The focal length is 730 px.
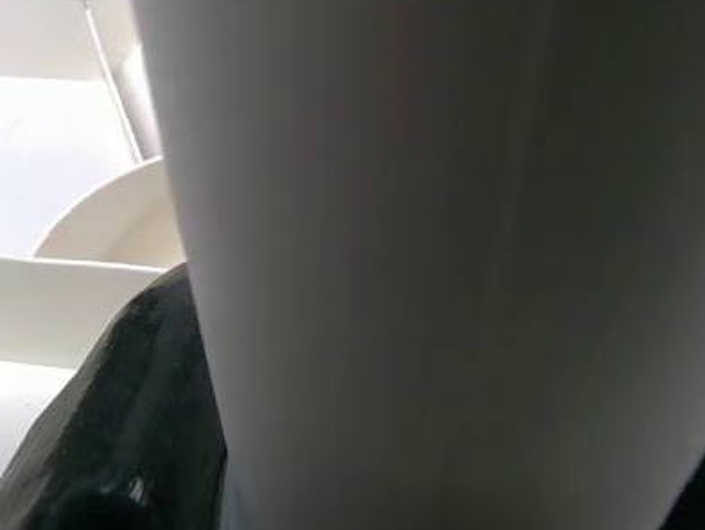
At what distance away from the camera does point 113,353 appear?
0.212ft

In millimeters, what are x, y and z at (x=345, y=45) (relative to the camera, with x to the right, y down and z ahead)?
(0, -14, 45)

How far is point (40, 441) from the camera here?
0.061 meters

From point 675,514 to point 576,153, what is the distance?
34mm

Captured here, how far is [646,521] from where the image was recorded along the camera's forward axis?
60mm

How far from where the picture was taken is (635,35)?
4.2 cm

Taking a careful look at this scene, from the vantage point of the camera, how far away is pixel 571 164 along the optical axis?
4.7 centimetres

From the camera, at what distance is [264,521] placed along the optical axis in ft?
0.205

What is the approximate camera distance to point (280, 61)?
0.155ft

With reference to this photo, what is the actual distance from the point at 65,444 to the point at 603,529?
4.3cm

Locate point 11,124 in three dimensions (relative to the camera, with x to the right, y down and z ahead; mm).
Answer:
(-101, -42, 210)

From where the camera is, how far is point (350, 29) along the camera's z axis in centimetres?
4.4

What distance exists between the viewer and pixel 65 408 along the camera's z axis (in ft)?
0.204

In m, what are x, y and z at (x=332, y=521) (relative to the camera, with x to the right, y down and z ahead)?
(-0.002, 0.020, 0.059)
